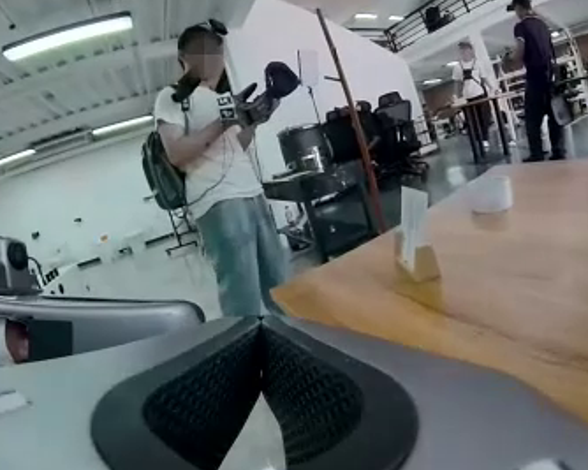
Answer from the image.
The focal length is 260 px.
### How far from the camera would you say the point at <159, 58> is?
1. 128 cm 2. 30 cm 3. 264 cm 4. 62 cm
3.

### What's the front-to-back distance from the point at <161, 354> to the point at <367, 213>, relative to the camera?
1. 177 cm 2. 315 cm
1.

### how far away is the point at <125, 34> from the camera in this shot
1. 288 cm 2. 409 cm 3. 203 cm 4. 143 cm
3.

